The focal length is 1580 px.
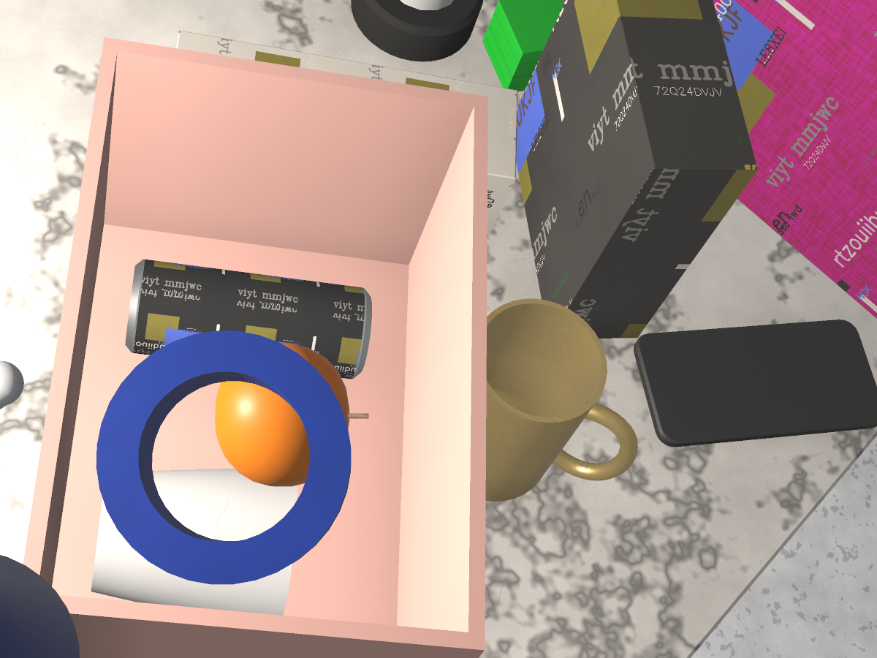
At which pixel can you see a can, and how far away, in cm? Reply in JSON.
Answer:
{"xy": [249, 308], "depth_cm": 87.6}

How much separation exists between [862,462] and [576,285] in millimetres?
932

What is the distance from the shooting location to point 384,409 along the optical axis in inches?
36.38

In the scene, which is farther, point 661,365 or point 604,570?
point 661,365

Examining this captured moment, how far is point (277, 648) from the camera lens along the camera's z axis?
69.5 cm

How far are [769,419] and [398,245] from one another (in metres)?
0.252

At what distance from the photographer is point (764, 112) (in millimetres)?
1303

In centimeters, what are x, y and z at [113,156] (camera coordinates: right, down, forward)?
(-18.0, -9.6, 87.8)

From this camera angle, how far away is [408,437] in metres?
0.902

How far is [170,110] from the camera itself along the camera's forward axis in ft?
2.754

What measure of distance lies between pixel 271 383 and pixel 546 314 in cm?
20.5

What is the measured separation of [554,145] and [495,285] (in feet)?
0.311

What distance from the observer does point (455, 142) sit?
0.860 m

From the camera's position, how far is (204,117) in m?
0.845

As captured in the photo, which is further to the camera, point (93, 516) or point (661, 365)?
point (661, 365)

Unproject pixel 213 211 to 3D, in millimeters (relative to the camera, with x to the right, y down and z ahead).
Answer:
(-132, -69, 926)

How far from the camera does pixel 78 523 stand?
0.851 metres

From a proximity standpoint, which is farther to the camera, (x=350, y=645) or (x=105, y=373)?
(x=105, y=373)
